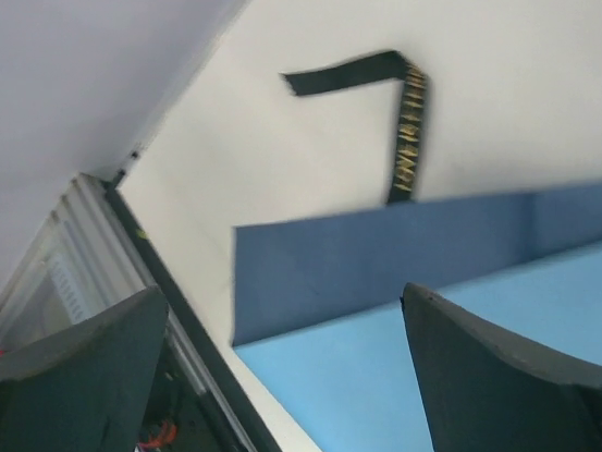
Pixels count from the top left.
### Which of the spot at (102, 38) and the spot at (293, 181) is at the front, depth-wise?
spot at (293, 181)

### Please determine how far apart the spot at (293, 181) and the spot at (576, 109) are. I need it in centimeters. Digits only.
23

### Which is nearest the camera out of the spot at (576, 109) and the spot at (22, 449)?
spot at (22, 449)

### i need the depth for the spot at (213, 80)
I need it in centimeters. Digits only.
47

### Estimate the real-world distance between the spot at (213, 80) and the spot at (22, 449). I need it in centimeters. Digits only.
46

